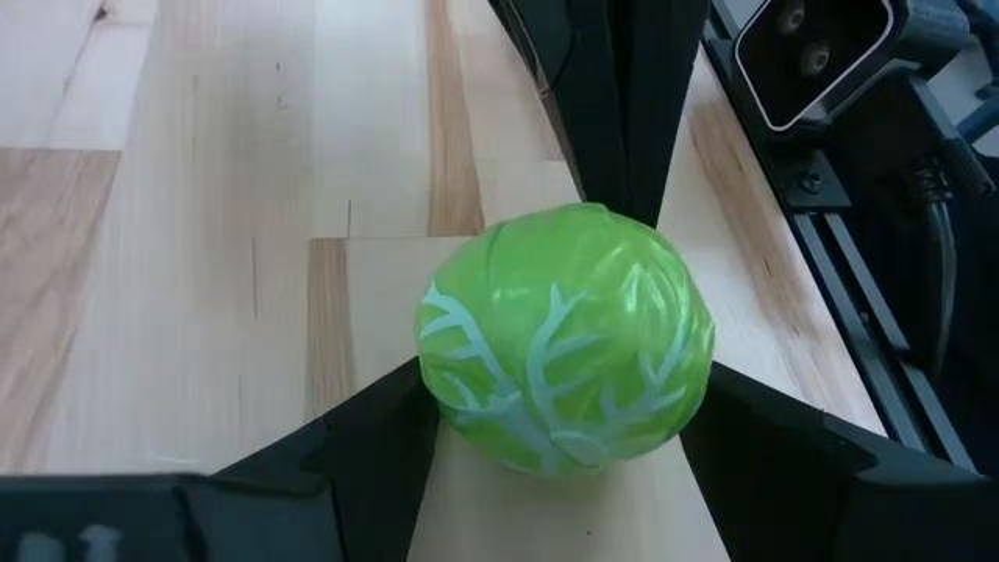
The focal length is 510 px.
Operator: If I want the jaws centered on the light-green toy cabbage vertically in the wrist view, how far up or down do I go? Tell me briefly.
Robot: Move 1.9 centimetres up.
